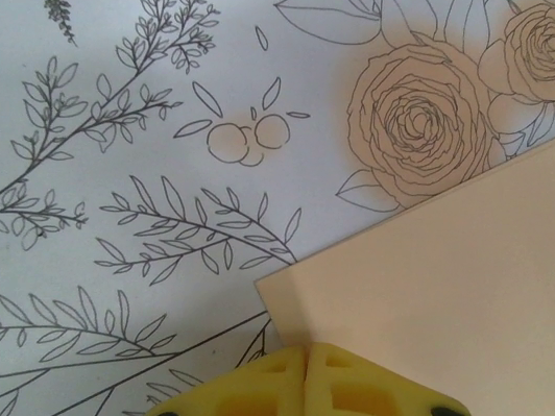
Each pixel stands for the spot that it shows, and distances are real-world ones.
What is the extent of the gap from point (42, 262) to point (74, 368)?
24 millimetres

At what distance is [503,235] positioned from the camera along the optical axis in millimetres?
102

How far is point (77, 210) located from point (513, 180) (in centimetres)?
10.6

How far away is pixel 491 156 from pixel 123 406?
10.7 centimetres

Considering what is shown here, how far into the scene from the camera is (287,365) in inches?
3.14

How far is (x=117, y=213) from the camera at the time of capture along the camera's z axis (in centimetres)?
9.1

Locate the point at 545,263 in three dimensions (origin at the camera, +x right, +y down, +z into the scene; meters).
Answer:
(0.071, 0.015, 0.103)

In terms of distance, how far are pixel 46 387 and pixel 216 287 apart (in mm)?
42

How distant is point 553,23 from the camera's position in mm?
106

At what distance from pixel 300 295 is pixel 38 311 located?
0.188ft

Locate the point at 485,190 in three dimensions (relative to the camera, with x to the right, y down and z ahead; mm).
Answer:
(54, -5, 102)

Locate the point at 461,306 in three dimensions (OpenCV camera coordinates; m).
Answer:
(0.047, 0.025, 0.100)

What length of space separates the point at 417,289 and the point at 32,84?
99mm

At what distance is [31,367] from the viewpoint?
88mm

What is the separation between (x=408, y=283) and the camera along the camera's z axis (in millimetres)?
98

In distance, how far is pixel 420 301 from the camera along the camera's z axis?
9.9 centimetres

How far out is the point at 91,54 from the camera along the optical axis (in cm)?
9.0

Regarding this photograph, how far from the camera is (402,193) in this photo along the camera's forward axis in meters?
0.100
